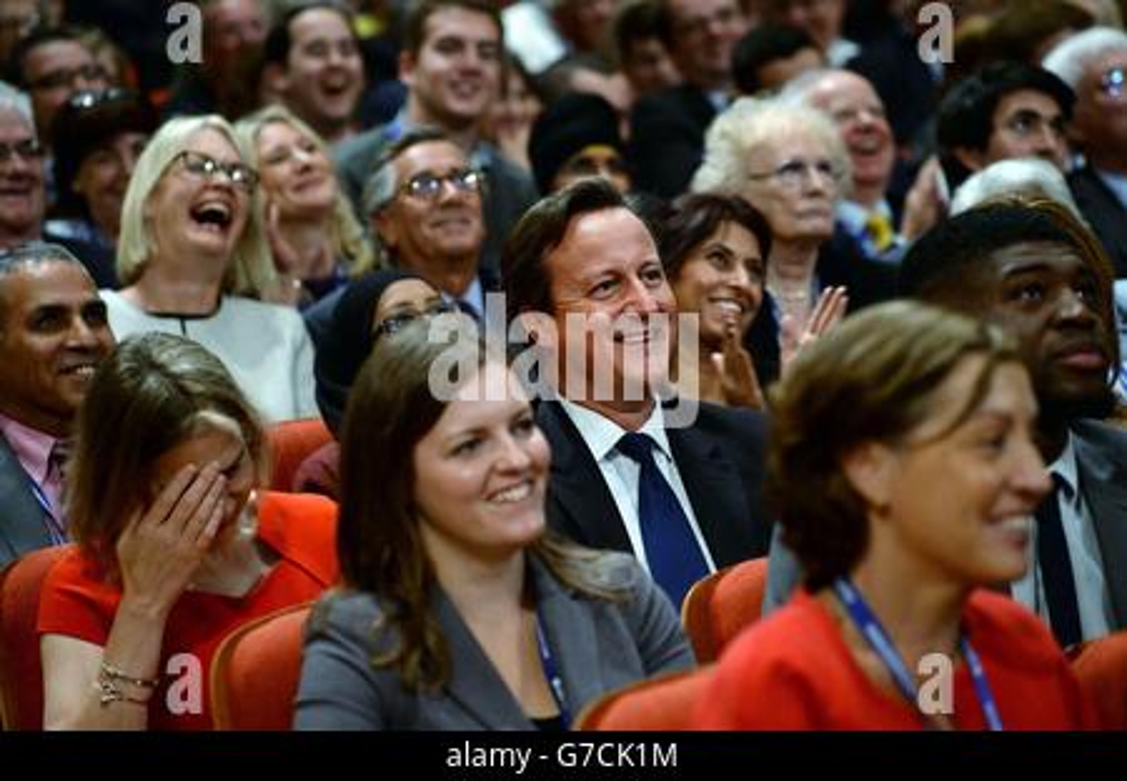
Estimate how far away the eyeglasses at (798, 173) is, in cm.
1139.8
